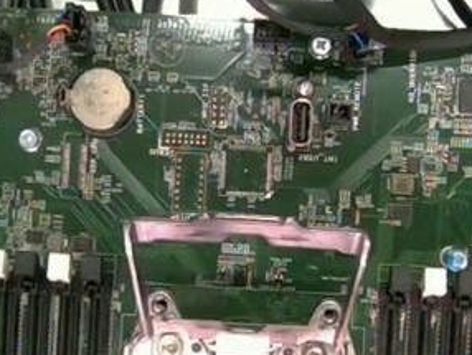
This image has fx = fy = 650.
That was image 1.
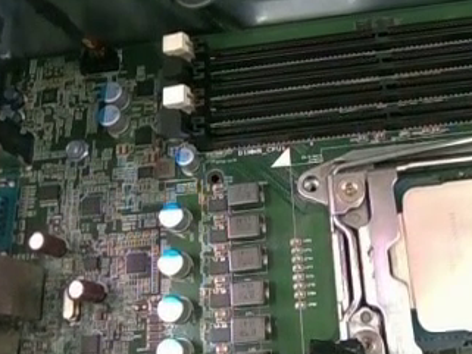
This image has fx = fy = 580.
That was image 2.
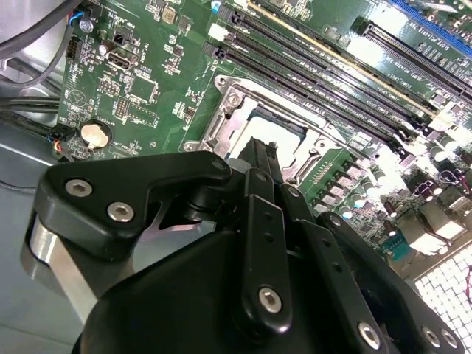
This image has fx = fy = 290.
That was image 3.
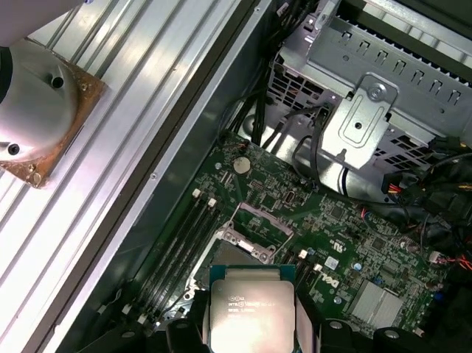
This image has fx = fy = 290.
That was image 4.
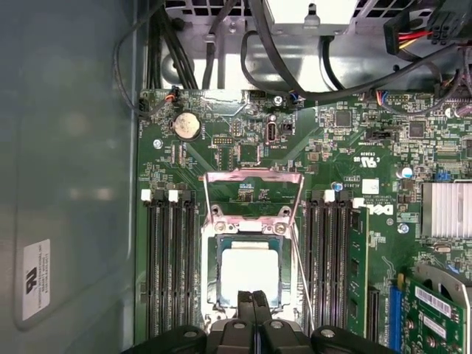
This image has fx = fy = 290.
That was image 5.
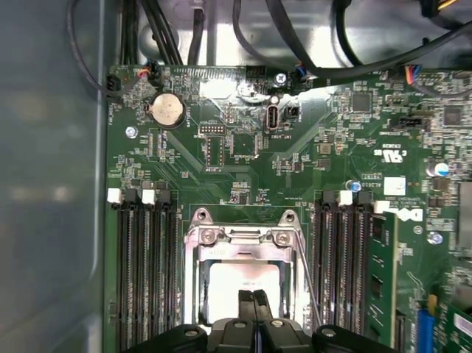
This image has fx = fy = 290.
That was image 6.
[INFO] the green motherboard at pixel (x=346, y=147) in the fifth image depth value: 22.9 cm.
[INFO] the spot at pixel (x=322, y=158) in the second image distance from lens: 19.1 cm.
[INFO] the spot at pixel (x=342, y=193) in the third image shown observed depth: 23.5 cm.
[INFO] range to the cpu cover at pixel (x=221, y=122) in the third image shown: 20.1 cm.
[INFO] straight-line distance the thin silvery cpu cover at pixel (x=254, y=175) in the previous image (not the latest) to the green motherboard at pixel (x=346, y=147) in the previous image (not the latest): 7.6 cm.
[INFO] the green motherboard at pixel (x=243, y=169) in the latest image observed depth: 18.6 cm.
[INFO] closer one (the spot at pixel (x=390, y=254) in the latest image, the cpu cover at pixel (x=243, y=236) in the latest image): The spot at pixel (x=390, y=254) in the latest image.
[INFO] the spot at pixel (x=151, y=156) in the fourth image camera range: 19.3 cm.
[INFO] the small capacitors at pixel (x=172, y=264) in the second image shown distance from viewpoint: 18.3 cm.
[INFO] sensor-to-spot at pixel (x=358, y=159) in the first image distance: 21.5 cm.
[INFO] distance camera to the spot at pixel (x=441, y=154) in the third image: 20.2 cm.
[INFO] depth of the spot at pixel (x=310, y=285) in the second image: 18.0 cm.
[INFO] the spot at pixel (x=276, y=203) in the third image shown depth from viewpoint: 12.1 cm.
